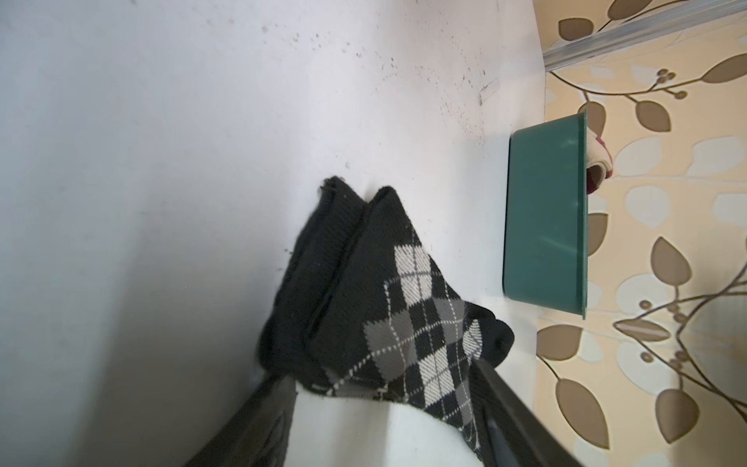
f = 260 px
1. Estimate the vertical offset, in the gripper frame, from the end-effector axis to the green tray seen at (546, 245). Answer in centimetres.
6.8 cm down
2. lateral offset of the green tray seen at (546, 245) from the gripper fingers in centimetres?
19.2 cm right
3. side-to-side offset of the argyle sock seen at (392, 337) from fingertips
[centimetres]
0.6 cm right
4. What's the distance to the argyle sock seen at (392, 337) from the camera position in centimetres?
around 13.2 cm
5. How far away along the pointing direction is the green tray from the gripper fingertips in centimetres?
around 20.0 cm
